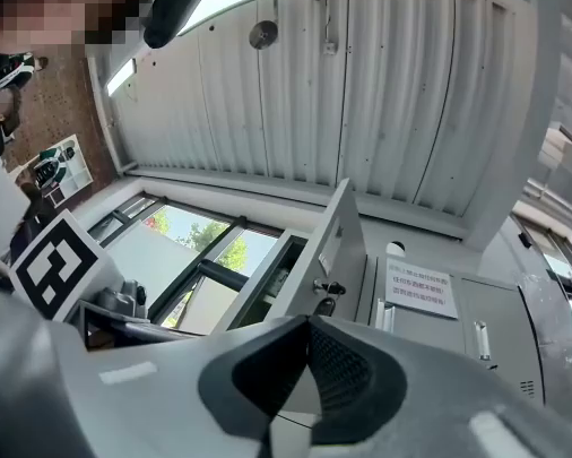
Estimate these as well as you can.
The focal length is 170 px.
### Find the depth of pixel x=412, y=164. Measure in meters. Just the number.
1.058

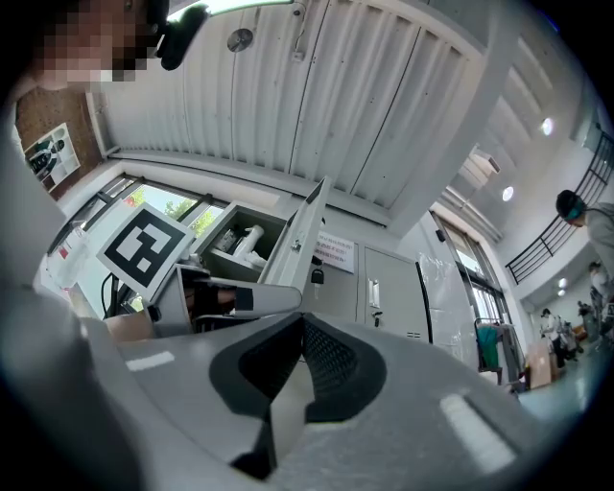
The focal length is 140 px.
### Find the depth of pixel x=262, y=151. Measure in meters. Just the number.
1.375

